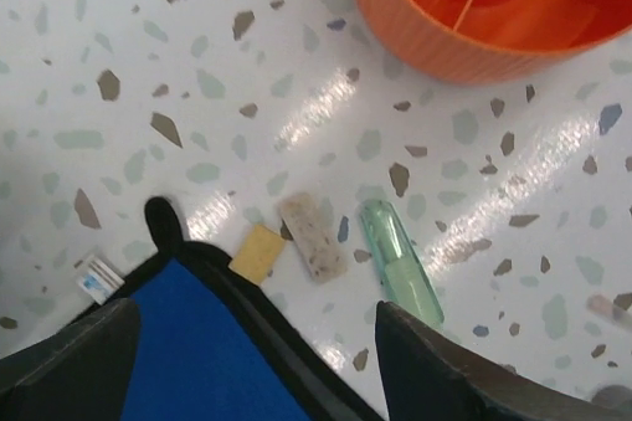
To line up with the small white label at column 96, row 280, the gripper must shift left.
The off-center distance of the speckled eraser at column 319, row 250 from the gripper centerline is 3.1 cm to the right.
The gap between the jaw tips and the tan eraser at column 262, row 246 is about 14.4 cm.
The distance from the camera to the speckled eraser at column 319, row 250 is 29.2 cm.
